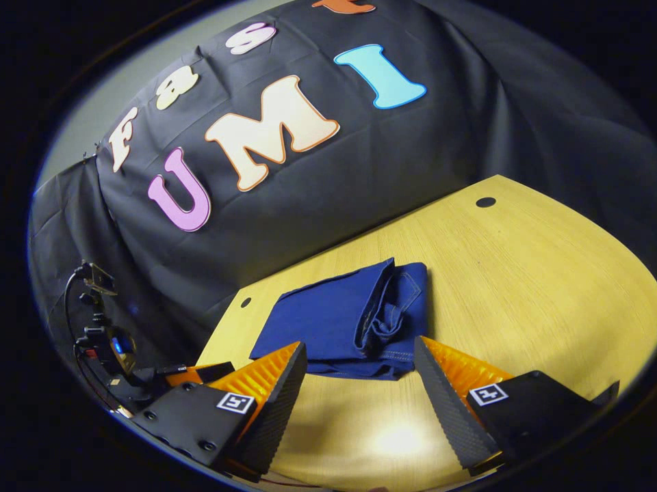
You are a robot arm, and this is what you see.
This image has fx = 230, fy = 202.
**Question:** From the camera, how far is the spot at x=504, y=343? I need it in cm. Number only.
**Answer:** 19.4

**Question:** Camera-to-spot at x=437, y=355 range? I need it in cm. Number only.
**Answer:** 10.8

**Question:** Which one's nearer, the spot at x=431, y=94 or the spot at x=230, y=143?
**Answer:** spot at x=431, y=94

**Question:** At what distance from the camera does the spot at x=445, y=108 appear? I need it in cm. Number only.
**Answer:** 48.5

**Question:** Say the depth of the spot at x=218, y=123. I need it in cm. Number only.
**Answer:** 57.6

